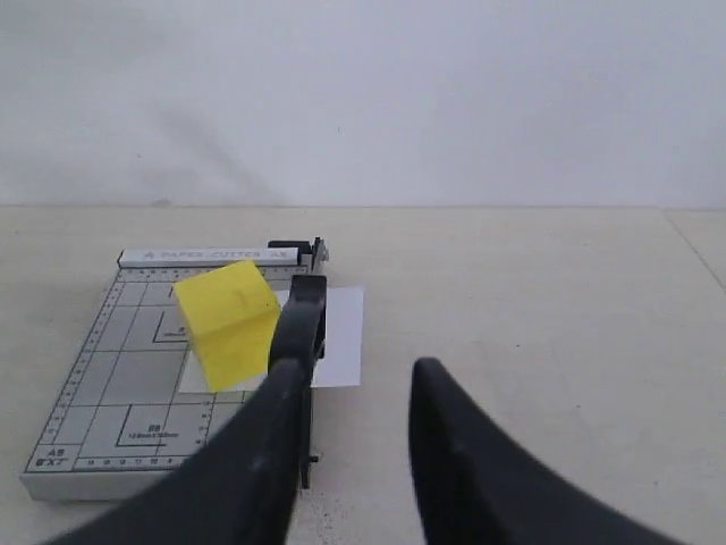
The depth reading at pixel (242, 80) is 56.0 centimetres.
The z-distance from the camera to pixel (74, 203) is 66.4 centimetres.
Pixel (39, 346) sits 48.7 centimetres from the camera.
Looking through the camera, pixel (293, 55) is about 54.3 centimetres away.
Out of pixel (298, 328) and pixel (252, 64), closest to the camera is pixel (298, 328).
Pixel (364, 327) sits 50.4 centimetres from the camera.
